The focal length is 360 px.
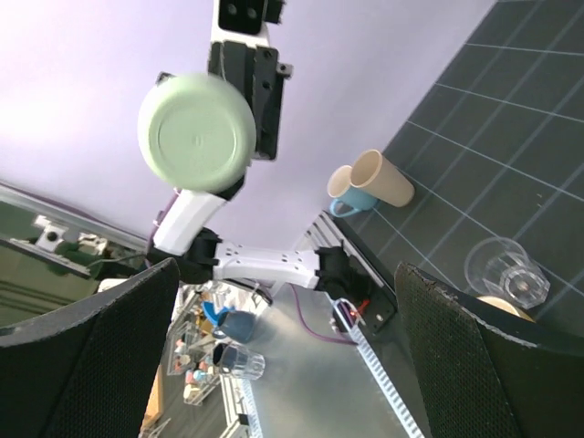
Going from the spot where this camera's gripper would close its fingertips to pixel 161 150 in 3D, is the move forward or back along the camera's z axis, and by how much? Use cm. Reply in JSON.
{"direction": "forward", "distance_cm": 2.6}

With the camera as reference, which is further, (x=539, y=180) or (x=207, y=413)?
(x=207, y=413)

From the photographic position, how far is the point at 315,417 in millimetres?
732

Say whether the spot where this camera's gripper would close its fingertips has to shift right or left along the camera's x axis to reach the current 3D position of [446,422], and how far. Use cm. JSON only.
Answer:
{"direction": "right", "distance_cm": 4.4}

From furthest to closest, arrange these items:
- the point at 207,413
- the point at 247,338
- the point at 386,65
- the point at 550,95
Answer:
the point at 207,413 > the point at 247,338 > the point at 386,65 > the point at 550,95

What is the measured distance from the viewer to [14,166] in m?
0.733

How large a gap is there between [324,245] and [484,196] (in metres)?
0.424

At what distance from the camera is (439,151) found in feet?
2.503

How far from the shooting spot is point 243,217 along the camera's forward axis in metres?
0.966

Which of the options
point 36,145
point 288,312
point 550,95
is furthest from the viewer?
point 288,312

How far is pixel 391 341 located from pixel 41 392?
66.8cm

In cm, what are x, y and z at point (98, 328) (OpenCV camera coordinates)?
(-4.6, 2.6, 8.3)

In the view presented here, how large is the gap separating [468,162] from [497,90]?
0.527 feet

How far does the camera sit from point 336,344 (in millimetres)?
768

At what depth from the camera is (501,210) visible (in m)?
0.597

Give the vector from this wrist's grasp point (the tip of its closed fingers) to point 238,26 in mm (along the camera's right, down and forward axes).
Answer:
(-48, -196, 181)

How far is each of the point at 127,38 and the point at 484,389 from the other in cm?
80.2

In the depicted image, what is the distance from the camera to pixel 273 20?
1.103 ft

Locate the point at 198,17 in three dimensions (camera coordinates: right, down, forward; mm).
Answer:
(-186, -394, 695)

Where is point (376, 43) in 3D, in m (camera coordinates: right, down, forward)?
(0.197, -0.416, 0.841)

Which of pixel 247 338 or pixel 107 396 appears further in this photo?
pixel 247 338

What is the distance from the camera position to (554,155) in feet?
1.849

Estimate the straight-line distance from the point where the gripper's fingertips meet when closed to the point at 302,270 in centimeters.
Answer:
52.2

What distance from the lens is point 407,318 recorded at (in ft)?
0.417

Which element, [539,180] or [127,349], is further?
[539,180]

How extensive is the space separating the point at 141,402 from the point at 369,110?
35.67 inches

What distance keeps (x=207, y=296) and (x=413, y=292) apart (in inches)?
56.40
